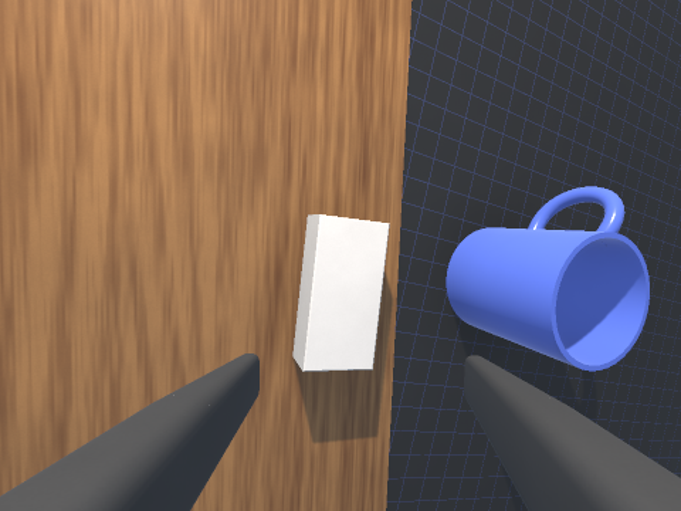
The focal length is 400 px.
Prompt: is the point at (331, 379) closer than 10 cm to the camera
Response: No

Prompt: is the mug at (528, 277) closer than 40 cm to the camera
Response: Yes

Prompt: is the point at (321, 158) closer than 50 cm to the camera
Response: Yes

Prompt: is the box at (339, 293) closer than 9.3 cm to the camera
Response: No

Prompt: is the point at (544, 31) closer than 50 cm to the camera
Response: Yes

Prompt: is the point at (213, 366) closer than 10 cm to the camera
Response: No

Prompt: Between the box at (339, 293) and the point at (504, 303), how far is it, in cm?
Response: 9.5

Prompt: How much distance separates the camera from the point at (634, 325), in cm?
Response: 21.9

